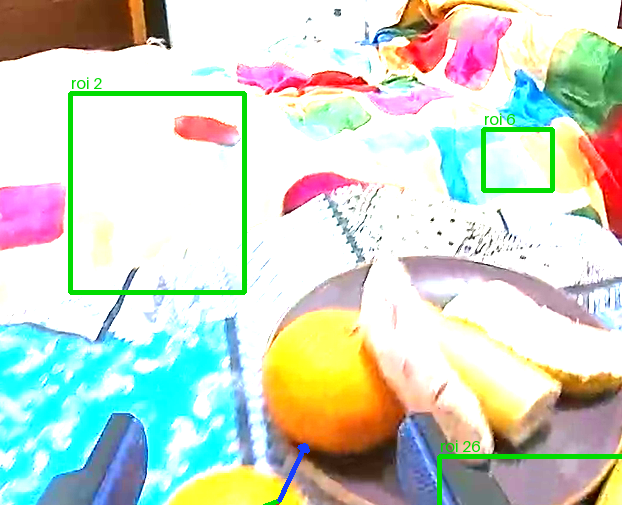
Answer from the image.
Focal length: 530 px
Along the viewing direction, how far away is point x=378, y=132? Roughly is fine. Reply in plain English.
Roughly 63 cm from the viewpoint.
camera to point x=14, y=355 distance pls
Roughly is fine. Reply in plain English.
Looks like 33 cm.
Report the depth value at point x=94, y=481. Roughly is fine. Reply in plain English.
Somewhere near 8 cm.
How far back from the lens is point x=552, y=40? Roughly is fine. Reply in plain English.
Approximately 71 cm.
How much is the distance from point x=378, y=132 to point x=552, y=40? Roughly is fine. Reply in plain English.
35 cm
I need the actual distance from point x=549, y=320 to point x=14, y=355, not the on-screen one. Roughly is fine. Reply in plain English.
My estimate is 35 cm.
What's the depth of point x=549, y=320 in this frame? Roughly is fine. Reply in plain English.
27 cm from the camera.
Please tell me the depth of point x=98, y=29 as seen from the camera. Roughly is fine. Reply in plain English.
Roughly 222 cm from the viewpoint.
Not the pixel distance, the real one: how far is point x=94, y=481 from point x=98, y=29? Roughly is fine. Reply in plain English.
Somewhere around 259 cm.
